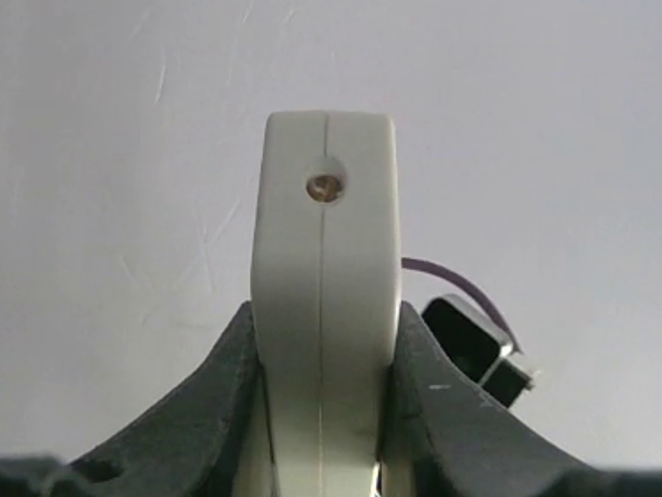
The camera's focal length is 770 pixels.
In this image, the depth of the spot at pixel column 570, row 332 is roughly 910 millimeters.
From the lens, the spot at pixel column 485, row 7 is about 860 millimeters away.
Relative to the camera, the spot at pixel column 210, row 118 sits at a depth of 817 millimeters.
